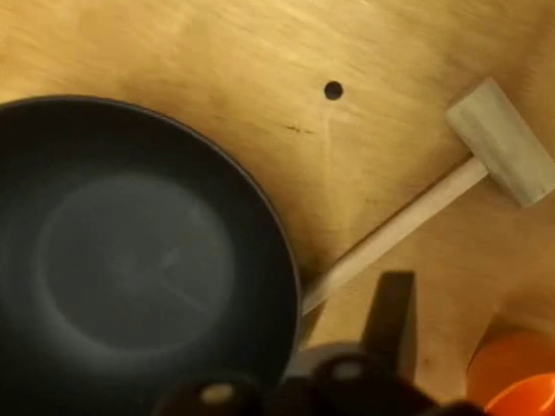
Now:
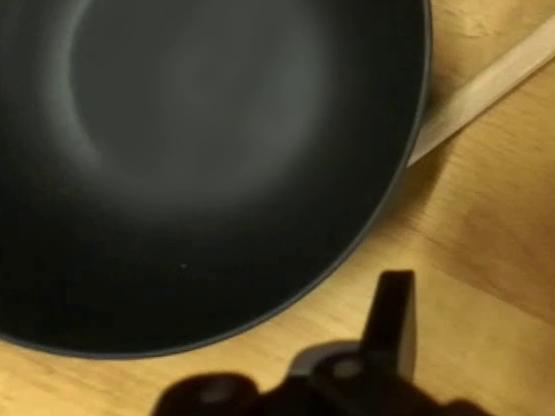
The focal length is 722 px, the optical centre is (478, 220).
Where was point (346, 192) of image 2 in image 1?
[252, 361]
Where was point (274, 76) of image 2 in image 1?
[194, 266]
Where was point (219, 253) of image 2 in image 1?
[166, 391]
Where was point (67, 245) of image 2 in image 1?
[58, 400]
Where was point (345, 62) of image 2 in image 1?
[245, 260]
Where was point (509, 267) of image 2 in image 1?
hidden
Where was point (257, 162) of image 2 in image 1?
[186, 324]
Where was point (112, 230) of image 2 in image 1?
[87, 380]
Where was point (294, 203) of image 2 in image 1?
[216, 354]
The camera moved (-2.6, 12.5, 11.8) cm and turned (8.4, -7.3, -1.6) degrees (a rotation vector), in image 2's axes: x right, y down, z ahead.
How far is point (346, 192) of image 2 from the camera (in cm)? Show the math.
Same point in image 1: (252, 361)
Lens distortion: small
With the camera's turn undone = (252, 361) rotated by (-8.4, 7.3, 1.6) degrees = (338, 463)
Disparity in y = 463 − 192 = 271 px
Pixels from centre = 463 − 220 = 243 px
Depth = (focal length × move down − pixels from centre × move ahead) / disparity = (722 × 12.5 − 243 × 11.8) / 271 = (9025 − 2867.4) / 271 = 6157.6 / 271 = 22.7 cm
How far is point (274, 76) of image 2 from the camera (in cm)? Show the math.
Same point in image 1: (194, 266)
Lens distortion: small
With the camera's turn undone = (194, 266) rotated by (-8.4, 7.3, 1.6) degrees = (289, 363)
Disparity in y = 363 − 76 = 287 px
Pixels from centre = 363 − 220 = 143 px
Depth = (focal length × move down − pixels from centre × move ahead) / disparity = (722 × 12.5 − 143 × 11.8) / 287 = (9025 − 1687.4) / 287 = 7337.6 / 287 = 25.6 cm
